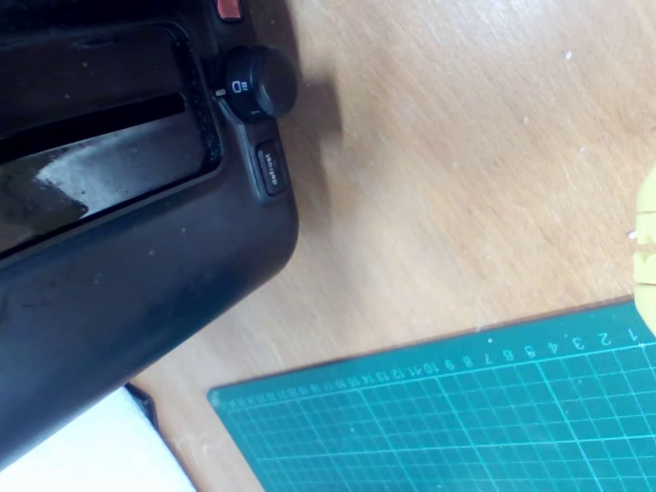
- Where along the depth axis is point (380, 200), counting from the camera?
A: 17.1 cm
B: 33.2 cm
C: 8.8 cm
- B
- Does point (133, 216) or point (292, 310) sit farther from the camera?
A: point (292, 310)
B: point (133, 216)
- A
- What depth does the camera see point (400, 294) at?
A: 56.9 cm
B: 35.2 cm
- B
